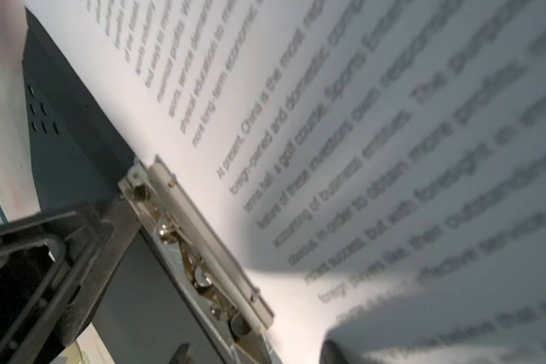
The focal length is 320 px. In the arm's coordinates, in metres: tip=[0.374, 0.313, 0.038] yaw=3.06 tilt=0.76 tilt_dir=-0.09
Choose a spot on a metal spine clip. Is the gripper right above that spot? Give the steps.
Metal spine clip: at (204, 263)
Spot straight below the gripper: (282, 321)
Gap right in the image: about -0.035 m
Gap up in the image: about 0.005 m
Image right, in the arm's axes = (cos(yaw), sin(yaw)) = (cos(3.06), sin(3.06)) = (-0.997, 0.082)
Image up, in the arm's axes = (-sin(yaw), cos(yaw)) = (-0.082, -0.997)
Move = gap right * image right + gap up * image up = -0.035 * (-0.997, 0.082) + 0.005 * (-0.082, -0.997) = (0.034, -0.008) m
Goal = tip + move = (0.374, 0.313) + (0.034, -0.008) = (0.408, 0.305) m
Length of the move = sqrt(0.034^2 + (-0.008)^2) = 0.035 m
Lined up (within 0.02 m)? 0.035 >= 0.02, so no
